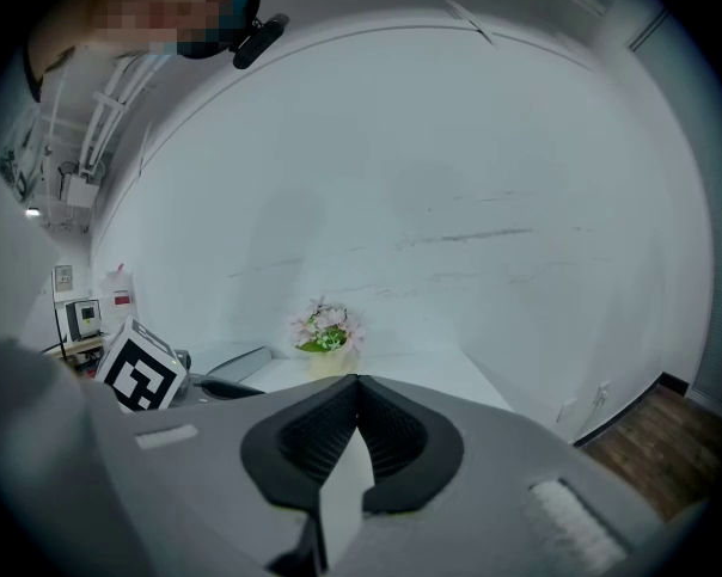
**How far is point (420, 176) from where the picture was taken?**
43.3 cm

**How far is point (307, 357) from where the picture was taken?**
53.0 cm

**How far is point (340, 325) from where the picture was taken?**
39.6 cm

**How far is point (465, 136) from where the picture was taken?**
39.5 cm

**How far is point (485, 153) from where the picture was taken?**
38.9 cm

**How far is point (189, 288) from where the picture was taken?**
62.8 cm

